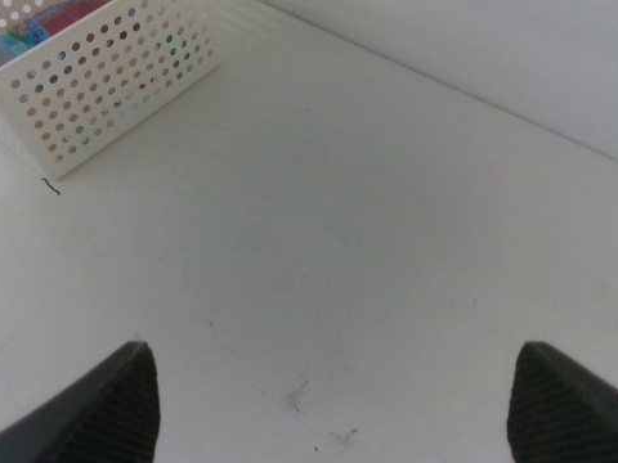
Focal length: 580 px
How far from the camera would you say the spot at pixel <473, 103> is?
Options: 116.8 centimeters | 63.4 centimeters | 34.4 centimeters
63.4 centimeters

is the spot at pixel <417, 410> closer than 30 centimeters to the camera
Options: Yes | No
No

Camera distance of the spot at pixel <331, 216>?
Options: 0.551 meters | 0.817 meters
0.551 meters

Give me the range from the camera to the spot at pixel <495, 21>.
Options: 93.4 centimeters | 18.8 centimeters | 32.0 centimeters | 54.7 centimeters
54.7 centimeters

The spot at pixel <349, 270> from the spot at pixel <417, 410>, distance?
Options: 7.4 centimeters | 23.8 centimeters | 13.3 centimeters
13.3 centimeters

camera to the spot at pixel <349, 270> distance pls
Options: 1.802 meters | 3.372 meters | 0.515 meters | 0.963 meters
0.515 meters

